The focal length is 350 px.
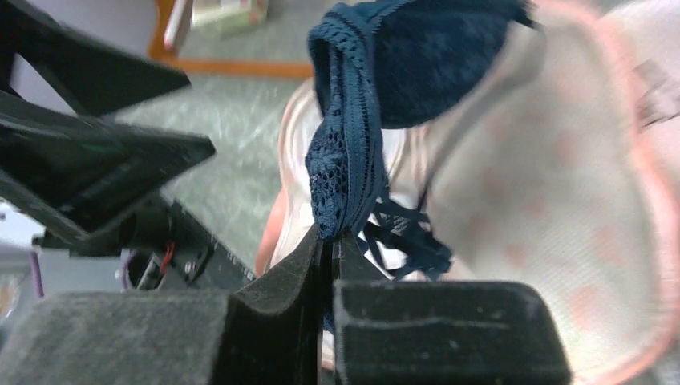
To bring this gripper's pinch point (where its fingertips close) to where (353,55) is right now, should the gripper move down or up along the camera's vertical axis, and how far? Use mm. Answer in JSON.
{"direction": "up", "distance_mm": 71}

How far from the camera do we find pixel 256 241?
0.44 m

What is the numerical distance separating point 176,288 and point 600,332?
0.47 m

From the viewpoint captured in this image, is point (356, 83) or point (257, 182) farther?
point (257, 182)

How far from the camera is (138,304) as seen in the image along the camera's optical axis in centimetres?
3.3

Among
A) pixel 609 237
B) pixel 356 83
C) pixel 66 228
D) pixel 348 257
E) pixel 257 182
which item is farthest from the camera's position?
pixel 257 182

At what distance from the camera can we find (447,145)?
34.8 cm

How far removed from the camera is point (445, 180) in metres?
0.35

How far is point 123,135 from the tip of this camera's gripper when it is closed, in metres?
0.12

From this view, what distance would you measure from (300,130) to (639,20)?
0.30 metres

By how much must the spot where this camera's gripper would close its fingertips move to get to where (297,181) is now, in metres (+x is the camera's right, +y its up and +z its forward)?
(-0.053, 0.030, 0.267)

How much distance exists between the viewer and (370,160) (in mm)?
142

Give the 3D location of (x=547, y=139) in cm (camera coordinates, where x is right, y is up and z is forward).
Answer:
(15.6, 4.0, 26.7)

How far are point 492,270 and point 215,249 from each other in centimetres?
34.8

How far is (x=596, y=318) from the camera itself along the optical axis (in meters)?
0.22

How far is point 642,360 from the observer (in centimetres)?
20.6

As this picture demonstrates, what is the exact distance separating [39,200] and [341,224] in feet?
0.46

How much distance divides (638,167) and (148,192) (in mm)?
310

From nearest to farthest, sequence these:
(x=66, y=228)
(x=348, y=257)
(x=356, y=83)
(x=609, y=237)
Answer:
(x=348, y=257) < (x=356, y=83) < (x=66, y=228) < (x=609, y=237)

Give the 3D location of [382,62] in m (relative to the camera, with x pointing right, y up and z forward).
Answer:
(0.017, 0.060, 0.163)

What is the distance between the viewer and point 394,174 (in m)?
0.36

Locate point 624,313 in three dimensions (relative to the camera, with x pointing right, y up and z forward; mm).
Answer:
(176, -77, 218)

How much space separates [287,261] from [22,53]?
0.22 m

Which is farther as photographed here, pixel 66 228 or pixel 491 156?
pixel 491 156

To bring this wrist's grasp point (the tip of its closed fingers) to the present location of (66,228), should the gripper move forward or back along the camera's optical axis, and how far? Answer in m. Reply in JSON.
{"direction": "forward", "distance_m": 0.022}

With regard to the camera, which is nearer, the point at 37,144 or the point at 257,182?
the point at 37,144

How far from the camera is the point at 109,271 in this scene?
552mm
